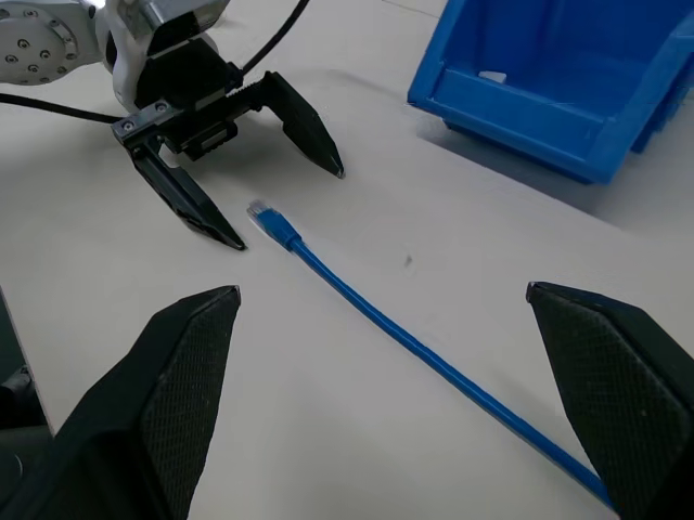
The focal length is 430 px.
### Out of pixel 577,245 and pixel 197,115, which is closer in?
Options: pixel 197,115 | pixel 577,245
pixel 577,245

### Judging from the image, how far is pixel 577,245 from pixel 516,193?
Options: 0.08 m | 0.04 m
0.04 m

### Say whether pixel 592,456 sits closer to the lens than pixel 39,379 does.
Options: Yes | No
Yes

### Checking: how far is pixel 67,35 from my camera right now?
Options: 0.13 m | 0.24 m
0.24 m

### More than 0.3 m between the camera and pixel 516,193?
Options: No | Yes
No

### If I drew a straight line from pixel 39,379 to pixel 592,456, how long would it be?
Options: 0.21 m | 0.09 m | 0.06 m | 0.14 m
0.21 m

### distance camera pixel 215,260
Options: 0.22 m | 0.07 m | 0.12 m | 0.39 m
0.22 m

